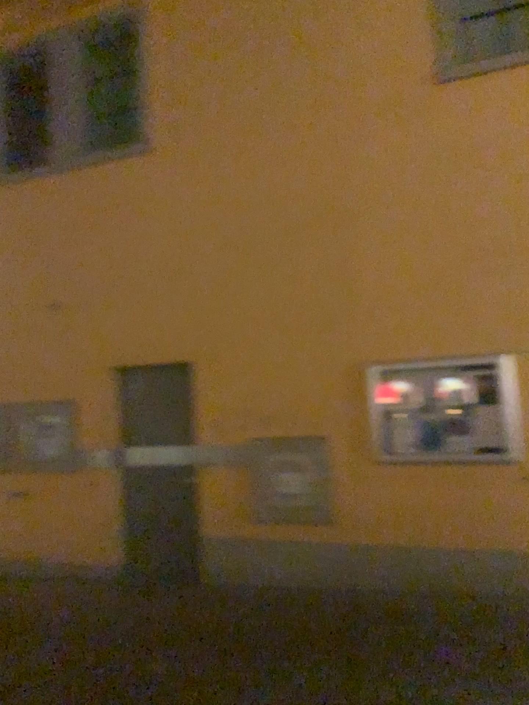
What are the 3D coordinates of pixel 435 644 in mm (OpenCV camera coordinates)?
(1065, 1856, 3693)

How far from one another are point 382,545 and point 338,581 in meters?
0.48

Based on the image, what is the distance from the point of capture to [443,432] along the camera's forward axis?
4629 millimetres

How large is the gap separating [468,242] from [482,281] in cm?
32

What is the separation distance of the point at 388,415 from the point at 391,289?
3.37ft

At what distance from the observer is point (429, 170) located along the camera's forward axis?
4824 mm

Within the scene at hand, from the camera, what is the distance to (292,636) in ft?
13.2

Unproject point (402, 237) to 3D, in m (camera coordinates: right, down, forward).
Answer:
(1.13, -0.88, 4.85)

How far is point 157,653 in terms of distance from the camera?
12.9 feet

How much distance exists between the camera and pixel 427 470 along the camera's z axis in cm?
466

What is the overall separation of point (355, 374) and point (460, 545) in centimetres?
152

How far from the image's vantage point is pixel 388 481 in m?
4.77

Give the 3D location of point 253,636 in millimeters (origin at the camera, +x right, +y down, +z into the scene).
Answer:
(-67, 1989, 4070)

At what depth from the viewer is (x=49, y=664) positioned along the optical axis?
3859mm

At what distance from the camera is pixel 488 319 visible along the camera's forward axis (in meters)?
4.59

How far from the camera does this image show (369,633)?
3.94m
